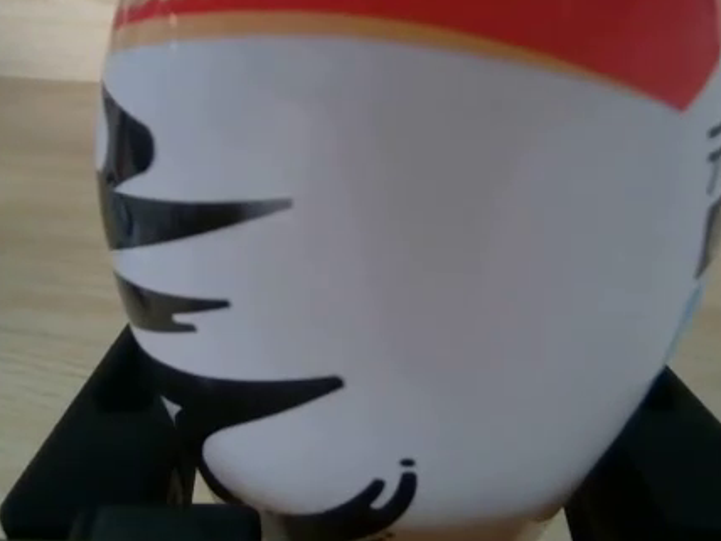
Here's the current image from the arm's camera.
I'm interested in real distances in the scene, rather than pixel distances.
what is distance between the point at [83, 49] and the point at [24, 108]
~7.2 centimeters

How far off is the point at [68, 457] from whoever took this picture?
I'd say 7.1 centimeters.

Depth to the point at [46, 304], please.
That's 26.1 centimeters.

What's the depth of the point at [83, 49] in this frame?
Approximately 45.9 centimeters.

From where this photo was taken, how far away is the point at [366, 233]?
Close to 5.3 centimeters.

